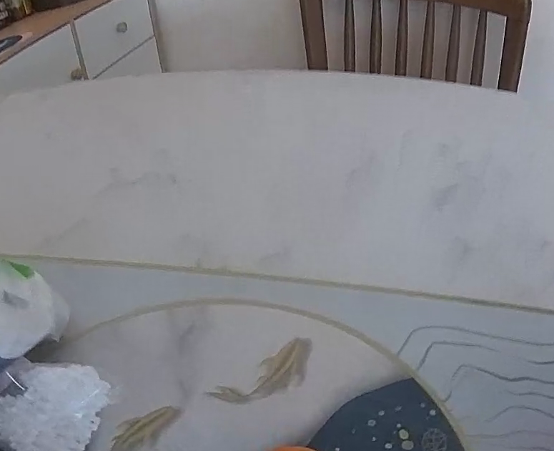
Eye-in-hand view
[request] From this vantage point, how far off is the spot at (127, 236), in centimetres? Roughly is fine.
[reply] Approximately 34 centimetres.
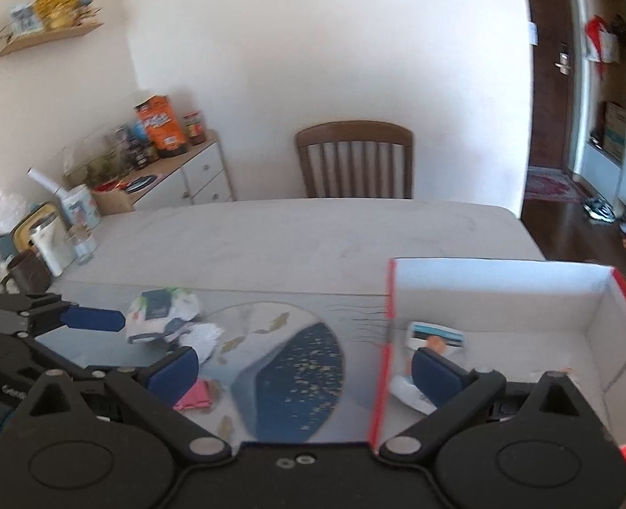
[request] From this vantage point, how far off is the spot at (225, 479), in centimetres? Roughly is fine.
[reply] Approximately 5 centimetres.
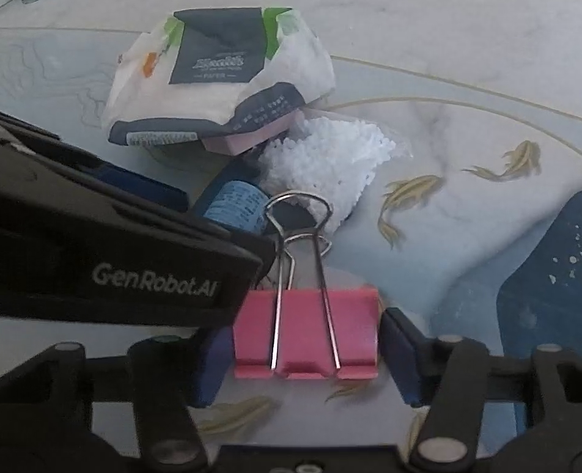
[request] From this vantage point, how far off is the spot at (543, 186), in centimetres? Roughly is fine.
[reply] Approximately 21 centimetres.
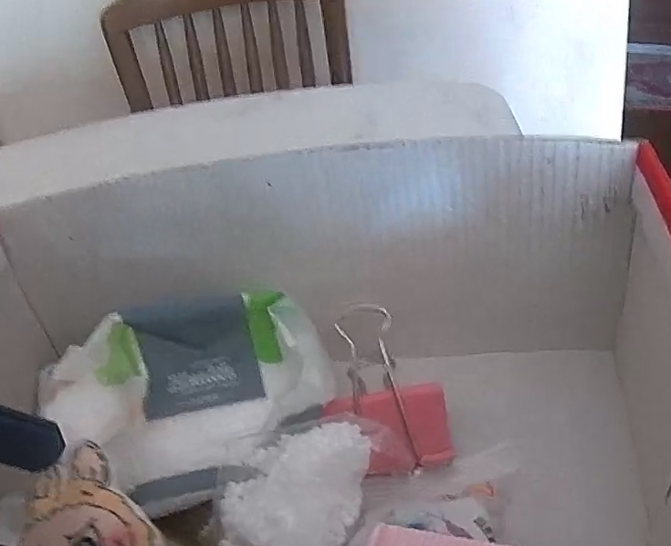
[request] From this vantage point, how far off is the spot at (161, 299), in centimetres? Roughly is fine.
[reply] Approximately 30 centimetres.
